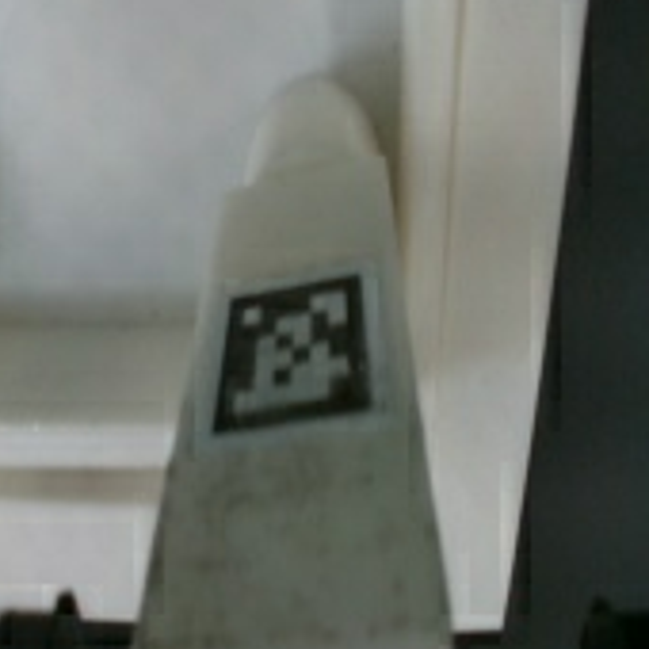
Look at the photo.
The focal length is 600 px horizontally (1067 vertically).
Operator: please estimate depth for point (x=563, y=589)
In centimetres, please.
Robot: 17.9 cm
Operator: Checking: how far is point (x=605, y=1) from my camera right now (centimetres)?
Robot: 13.3 cm
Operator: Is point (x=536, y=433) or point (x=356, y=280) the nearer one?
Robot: Point (x=356, y=280)
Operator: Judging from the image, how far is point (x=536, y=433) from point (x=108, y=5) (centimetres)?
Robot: 12.2 cm
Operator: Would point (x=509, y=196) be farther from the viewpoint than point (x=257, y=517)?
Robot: Yes
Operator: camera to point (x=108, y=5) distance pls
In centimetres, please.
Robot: 12.9 cm
